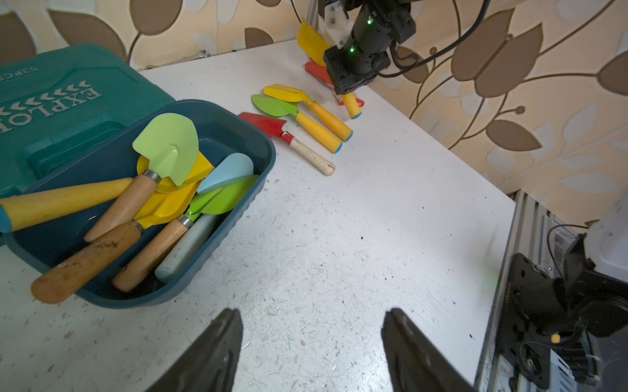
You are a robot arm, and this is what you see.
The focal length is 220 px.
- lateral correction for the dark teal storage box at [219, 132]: left
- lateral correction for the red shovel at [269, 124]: left
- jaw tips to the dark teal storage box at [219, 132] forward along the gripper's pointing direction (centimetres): 29.1
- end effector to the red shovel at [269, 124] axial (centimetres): 34.3
